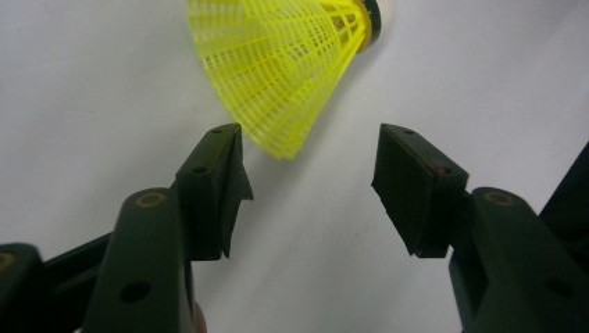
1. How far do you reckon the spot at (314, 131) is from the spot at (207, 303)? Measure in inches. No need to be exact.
Around 4 inches
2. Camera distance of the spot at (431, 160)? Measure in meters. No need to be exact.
Around 0.08 meters
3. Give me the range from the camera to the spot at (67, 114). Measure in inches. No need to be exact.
Around 5 inches
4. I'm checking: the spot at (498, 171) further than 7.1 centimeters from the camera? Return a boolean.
True
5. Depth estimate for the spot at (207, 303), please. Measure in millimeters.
Around 147 millimeters
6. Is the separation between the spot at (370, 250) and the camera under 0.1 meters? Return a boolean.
False
